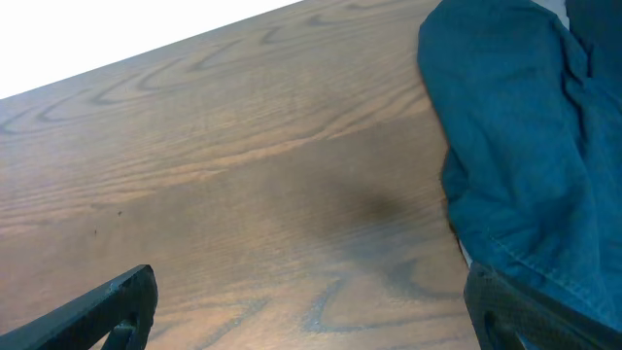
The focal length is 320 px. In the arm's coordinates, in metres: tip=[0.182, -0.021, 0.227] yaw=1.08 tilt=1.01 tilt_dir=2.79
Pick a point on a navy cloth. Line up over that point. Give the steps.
Navy cloth: pixel (523, 77)
Where the gripper would land: (363, 347)
Offset right in the picture ≈ 0.205 m
Offset up in the picture ≈ 0.260 m
Picture right, in the arm's axes = (cos(yaw), sin(yaw)) = (cos(1.08), sin(1.08)) = (0.471, 0.882)
Picture up, in the arm's axes = (-sin(yaw), cos(yaw)) = (-0.882, 0.471)
Move = offset right × picture right + offset up × picture up = 0.205 × (0.471, 0.882) + 0.260 × (-0.882, 0.471) = (-0.133, 0.303) m
Target = tip + move = (0.182, -0.021) + (-0.133, 0.303) = (0.049, 0.282) m
Length of the move = √((-0.133)² + 0.303²) = 0.331 m
Already lined up (within 0.02 m)? 0.331 ≥ 0.02, so no
